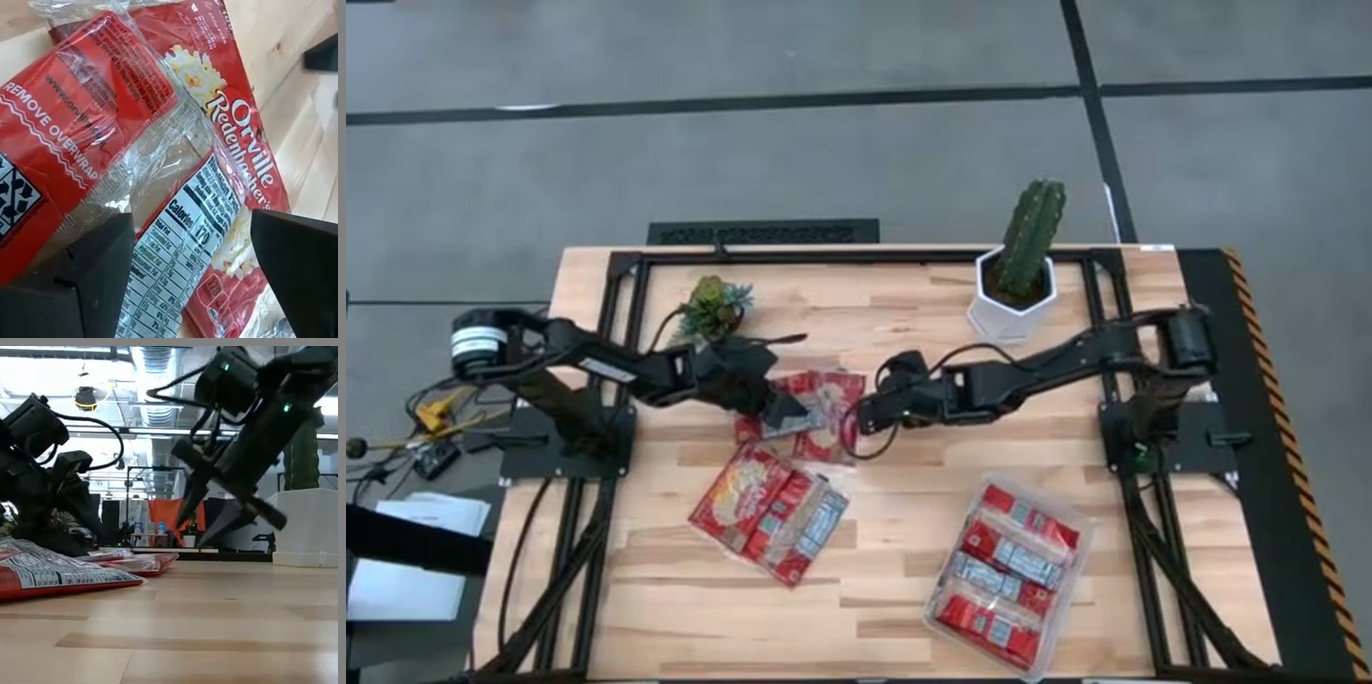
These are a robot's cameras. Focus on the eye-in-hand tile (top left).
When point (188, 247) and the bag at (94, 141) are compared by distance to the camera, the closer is the bag at (94, 141).
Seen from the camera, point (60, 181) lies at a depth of 0.08 m.
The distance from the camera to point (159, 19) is 0.11 m.
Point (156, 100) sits 0.10 m from the camera.
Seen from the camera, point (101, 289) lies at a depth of 0.07 m.
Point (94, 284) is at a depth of 0.07 m.
